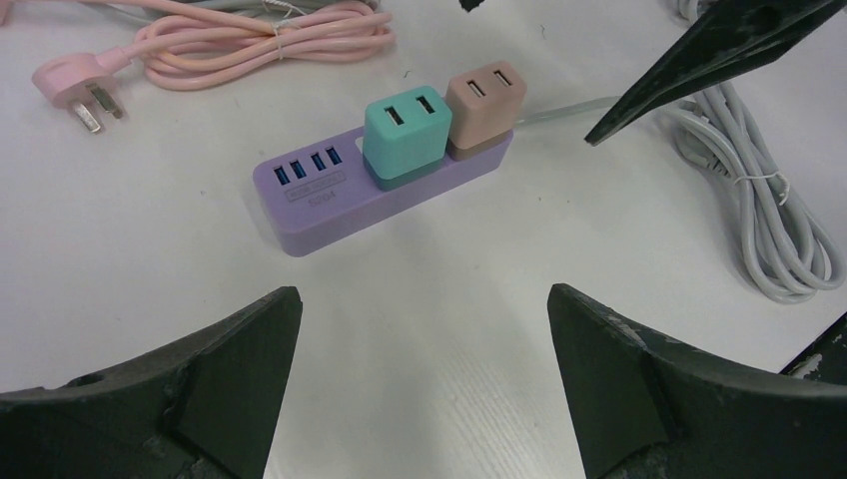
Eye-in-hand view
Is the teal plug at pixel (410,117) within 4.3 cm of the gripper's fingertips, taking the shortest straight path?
no
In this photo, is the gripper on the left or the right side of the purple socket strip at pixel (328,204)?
right
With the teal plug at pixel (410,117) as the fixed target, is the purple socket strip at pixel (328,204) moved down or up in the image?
up
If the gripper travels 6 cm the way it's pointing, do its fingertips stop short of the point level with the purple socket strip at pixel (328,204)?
yes
